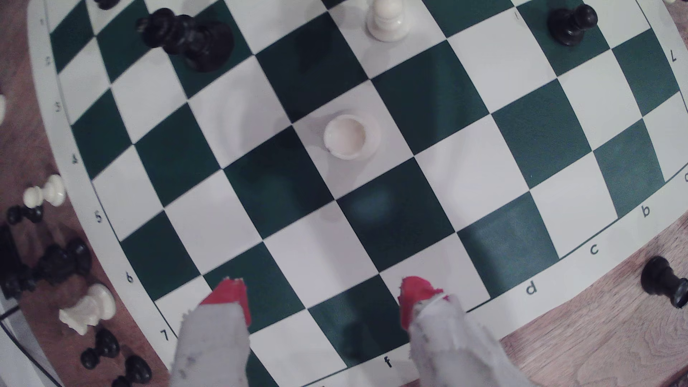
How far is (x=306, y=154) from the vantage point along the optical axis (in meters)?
0.18

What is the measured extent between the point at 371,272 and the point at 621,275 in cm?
12.5

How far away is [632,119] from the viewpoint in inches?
6.61

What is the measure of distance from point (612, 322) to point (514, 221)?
0.08 m

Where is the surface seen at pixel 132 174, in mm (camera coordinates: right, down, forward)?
(-112, -14, 190)

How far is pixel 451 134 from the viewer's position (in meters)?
0.18

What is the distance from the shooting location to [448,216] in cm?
18.1

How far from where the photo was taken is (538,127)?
173 mm

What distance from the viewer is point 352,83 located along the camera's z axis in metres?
0.18

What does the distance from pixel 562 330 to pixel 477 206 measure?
0.258 feet

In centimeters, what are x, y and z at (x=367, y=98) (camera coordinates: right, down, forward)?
(0.2, -4.3, 17.7)

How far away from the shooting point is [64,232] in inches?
7.86

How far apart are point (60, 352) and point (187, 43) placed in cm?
22.8

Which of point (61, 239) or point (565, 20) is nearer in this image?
point (565, 20)

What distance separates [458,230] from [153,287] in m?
0.15

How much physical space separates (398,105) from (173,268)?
12.9cm

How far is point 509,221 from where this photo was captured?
0.18 metres

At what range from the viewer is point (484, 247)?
182 millimetres

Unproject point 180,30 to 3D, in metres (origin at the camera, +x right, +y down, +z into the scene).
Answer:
(-0.067, -0.064, 0.140)

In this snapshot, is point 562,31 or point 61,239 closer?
point 562,31

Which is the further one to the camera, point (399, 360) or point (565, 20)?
point (399, 360)
